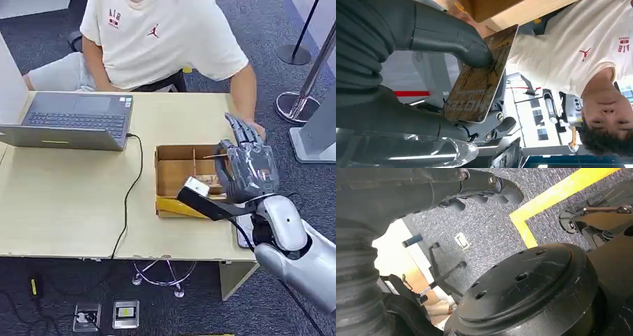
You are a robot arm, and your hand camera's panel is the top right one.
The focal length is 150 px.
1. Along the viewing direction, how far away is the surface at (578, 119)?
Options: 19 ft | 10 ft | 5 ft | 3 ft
5 ft
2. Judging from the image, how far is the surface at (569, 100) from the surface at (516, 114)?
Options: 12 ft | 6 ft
12 ft
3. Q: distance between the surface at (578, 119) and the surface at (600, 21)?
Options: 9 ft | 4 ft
4 ft
